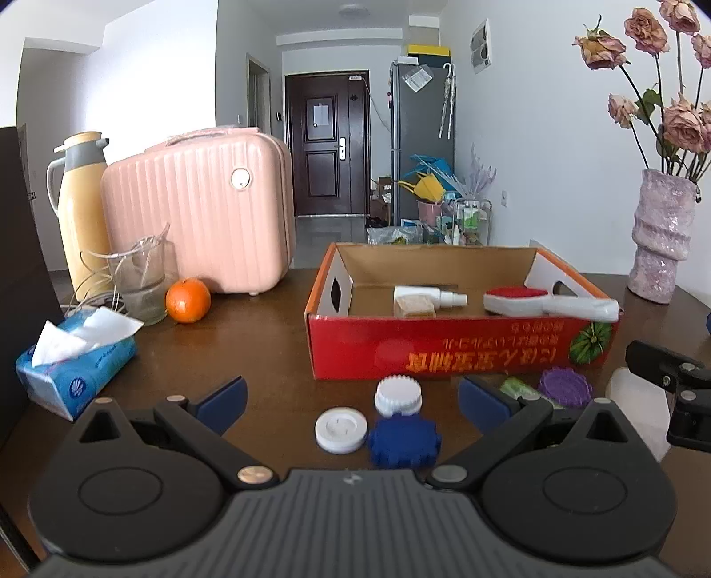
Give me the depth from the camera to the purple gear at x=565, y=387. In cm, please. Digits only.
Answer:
25
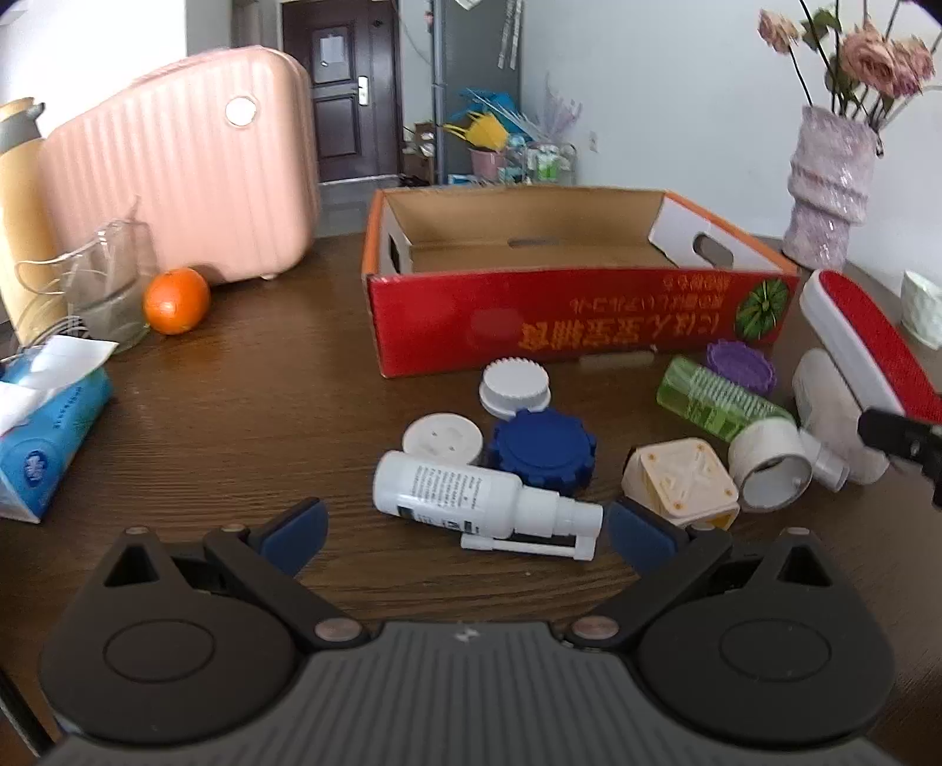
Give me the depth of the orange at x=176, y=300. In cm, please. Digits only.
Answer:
31
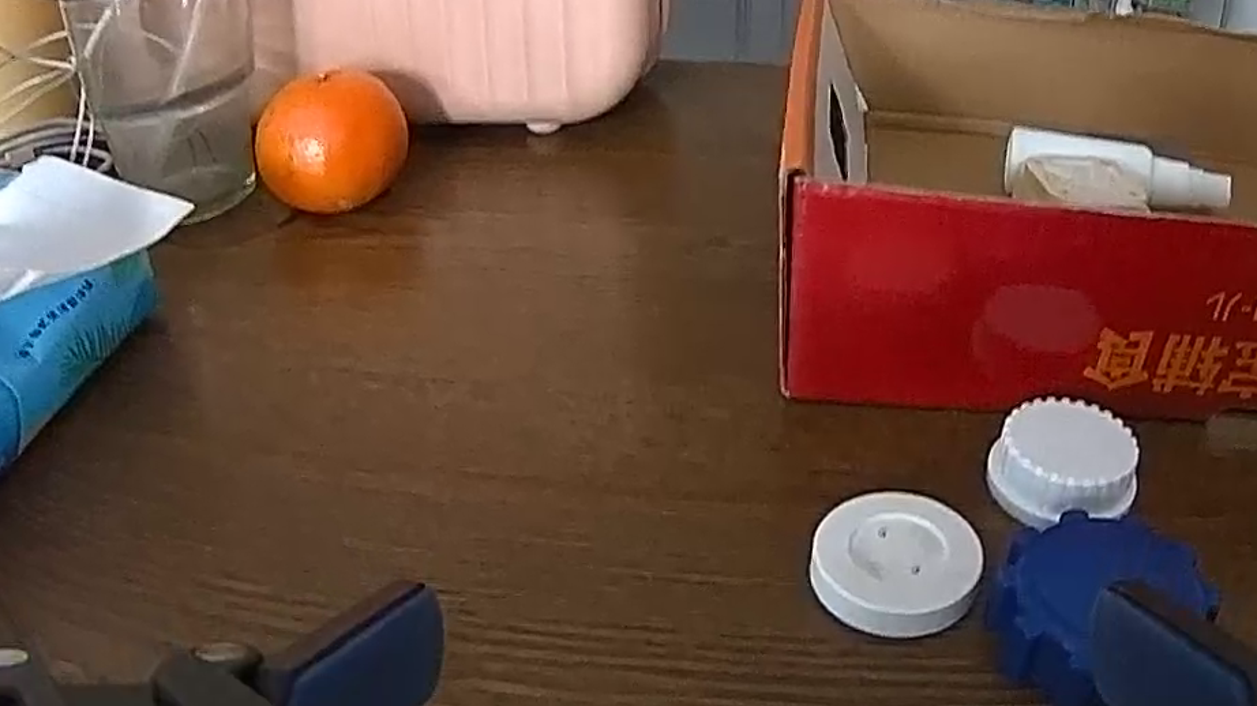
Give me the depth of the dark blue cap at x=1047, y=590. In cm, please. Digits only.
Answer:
21
